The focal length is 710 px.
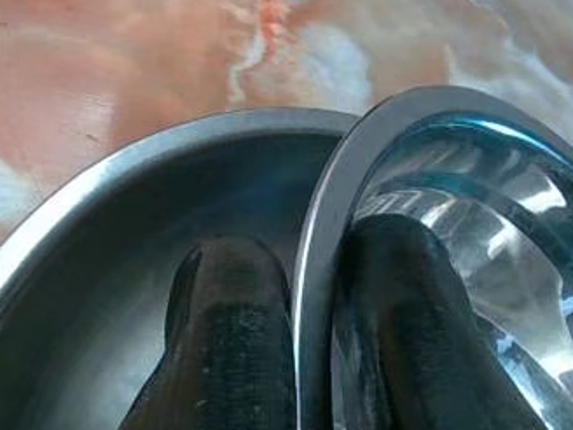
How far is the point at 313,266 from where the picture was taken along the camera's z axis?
90mm

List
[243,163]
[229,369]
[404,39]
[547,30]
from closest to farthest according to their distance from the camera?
[229,369], [243,163], [404,39], [547,30]

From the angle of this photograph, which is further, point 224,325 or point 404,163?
point 404,163

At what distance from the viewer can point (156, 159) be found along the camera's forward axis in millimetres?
136

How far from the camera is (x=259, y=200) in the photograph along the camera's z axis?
0.548ft

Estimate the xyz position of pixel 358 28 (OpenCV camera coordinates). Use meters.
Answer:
(0.025, -0.066, 0.253)

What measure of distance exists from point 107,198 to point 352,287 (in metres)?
0.060

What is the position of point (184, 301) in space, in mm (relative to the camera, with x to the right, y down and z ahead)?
(-12, 10, 82)

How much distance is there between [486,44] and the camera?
0.294 metres

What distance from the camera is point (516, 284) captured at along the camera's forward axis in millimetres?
172

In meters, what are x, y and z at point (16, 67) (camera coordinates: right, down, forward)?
(-0.066, -0.036, 0.170)

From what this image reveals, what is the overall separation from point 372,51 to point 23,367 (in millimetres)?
173

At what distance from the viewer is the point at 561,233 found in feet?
0.552

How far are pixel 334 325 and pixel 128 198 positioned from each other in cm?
6.1

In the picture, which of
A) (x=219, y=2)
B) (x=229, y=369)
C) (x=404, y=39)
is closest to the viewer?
(x=229, y=369)

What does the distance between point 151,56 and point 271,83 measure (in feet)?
0.126

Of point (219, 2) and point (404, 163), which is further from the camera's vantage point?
point (219, 2)

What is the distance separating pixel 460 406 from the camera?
6.3 cm

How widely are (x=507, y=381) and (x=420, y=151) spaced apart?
0.247 ft

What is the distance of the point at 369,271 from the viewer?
85 millimetres

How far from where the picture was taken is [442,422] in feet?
0.202

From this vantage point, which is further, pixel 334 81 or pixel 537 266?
pixel 334 81

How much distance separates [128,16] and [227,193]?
0.239 ft
